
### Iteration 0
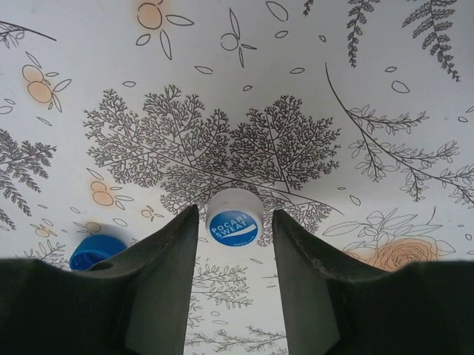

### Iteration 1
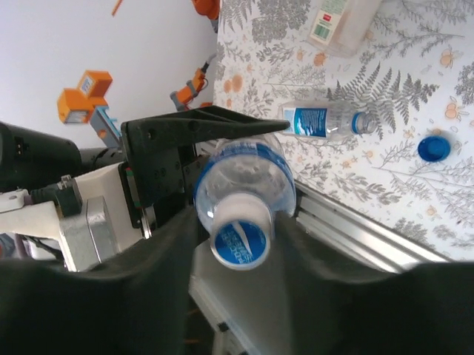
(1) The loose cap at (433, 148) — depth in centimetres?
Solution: 34.0 cm, roughly.
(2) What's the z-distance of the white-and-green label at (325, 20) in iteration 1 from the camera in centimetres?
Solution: 37.3 cm or so.
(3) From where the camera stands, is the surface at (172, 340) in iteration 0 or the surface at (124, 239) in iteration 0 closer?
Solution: The surface at (172, 340) in iteration 0, it seems.
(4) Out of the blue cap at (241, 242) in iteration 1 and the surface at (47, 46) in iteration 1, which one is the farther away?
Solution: The farther one is the surface at (47, 46) in iteration 1.
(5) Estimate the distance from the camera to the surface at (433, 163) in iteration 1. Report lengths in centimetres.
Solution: Maybe 34.6 cm.
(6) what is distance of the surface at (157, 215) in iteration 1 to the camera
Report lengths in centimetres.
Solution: Close to 22.6 cm.
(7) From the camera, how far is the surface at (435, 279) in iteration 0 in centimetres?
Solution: I'd estimate 3.3 cm.
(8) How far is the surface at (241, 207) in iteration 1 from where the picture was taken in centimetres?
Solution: Depth: 13.8 cm.
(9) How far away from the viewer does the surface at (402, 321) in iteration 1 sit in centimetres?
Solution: Roughly 4.0 cm.
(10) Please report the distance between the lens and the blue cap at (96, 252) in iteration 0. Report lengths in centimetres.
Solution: The camera is 16.1 cm from the blue cap at (96, 252) in iteration 0.
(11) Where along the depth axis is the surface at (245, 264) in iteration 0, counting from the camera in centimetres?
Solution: Estimated at 18.2 cm.
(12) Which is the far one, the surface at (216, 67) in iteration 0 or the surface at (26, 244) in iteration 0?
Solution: I'd go with the surface at (26, 244) in iteration 0.
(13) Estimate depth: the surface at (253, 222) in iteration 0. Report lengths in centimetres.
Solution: It's about 14.2 cm away.
